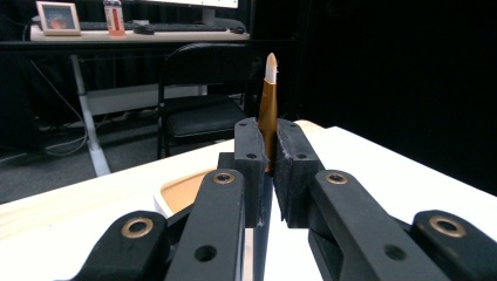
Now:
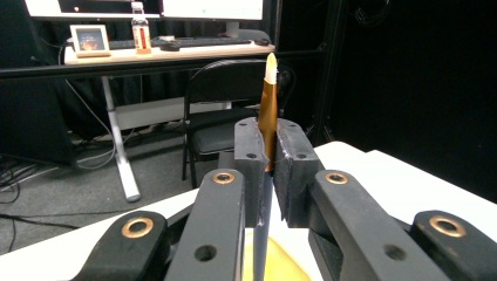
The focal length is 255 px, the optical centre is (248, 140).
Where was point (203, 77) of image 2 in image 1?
[178, 60]
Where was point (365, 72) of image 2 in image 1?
[334, 61]
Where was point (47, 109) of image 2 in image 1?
[11, 91]
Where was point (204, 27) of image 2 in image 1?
[180, 13]
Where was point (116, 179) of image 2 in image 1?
[88, 165]
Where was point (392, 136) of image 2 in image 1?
[357, 122]
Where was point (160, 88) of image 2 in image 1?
[133, 73]
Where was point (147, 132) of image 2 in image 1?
[120, 120]
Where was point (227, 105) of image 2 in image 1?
[204, 90]
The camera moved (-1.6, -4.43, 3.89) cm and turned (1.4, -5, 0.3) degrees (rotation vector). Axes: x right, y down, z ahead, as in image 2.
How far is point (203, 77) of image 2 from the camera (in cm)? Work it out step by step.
In image 1: (178, 60)
Lens distortion: small
With the camera's turn undone = (178, 60) rotated by (-1.4, 5, -0.3) degrees = (201, 69)
Parallax in y = 69 - 77 = -8 px, too small to triangulate
Estimated depth ~ 85.5 cm
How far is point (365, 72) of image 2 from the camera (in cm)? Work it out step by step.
In image 1: (334, 61)
Lens distortion: small
With the camera's turn undone = (334, 61) rotated by (-1.4, 5, -0.3) degrees = (358, 65)
Parallax in x = 358 - 365 = -7 px, too small to triangulate
Estimated depth ~ 120.8 cm
